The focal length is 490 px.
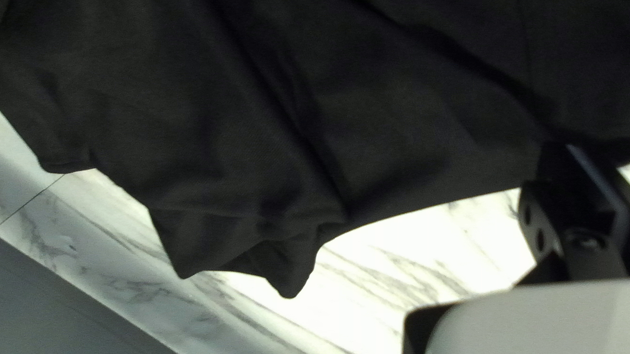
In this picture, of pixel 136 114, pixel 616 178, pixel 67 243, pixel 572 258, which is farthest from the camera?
pixel 67 243

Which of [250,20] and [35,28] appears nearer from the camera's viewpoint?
[250,20]

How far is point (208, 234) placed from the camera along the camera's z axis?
26.9 cm

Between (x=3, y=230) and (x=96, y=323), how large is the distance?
5.47 inches

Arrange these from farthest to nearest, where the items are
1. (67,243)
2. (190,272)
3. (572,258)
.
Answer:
(67,243), (190,272), (572,258)

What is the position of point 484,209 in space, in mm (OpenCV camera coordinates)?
(76, 14, 213)

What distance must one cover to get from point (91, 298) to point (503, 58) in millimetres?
502

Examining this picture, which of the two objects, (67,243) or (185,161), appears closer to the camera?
(185,161)

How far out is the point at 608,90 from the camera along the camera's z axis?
145 millimetres

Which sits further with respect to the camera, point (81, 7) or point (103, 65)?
point (103, 65)

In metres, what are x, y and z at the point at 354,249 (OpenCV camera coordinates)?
(0.023, 0.041, 0.277)

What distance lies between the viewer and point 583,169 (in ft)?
0.405

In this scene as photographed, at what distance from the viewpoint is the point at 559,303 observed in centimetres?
7.1

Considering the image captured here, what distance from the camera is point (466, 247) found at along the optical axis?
0.237 meters

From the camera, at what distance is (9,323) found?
0.494 meters

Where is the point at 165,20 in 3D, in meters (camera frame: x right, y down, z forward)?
(-0.051, -0.054, 0.174)

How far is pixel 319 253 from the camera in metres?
0.294

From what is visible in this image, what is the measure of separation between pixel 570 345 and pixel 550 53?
0.107m

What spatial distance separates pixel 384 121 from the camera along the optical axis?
7.23 inches

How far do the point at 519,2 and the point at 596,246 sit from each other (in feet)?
0.246

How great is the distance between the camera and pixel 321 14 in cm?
16.3

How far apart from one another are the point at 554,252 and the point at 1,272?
526 millimetres

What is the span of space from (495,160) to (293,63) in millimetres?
82
